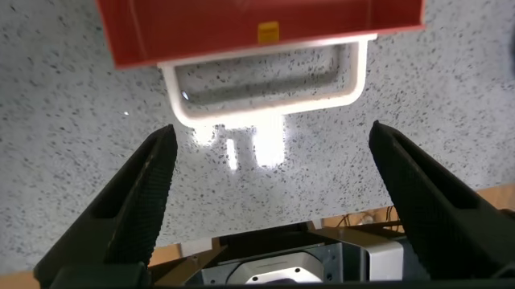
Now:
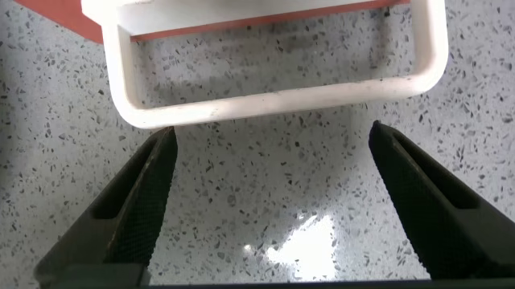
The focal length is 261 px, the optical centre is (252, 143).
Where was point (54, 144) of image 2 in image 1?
out of view
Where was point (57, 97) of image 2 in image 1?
out of view
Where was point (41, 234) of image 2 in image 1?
[42, 15]
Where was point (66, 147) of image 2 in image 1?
out of view
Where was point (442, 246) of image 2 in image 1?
on the gripper
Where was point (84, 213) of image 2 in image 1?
on the gripper
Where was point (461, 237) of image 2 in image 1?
on the gripper
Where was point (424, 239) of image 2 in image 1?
on the gripper
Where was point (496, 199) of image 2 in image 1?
out of view
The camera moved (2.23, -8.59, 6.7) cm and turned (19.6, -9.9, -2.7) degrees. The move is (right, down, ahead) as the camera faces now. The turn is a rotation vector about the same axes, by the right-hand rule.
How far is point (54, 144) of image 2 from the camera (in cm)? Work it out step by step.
Match in image 1: out of view, so can't triangulate
Estimated depth: about 16.3 cm
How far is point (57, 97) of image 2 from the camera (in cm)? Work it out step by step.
Match in image 1: out of view, so can't triangulate
Estimated depth: about 16.2 cm
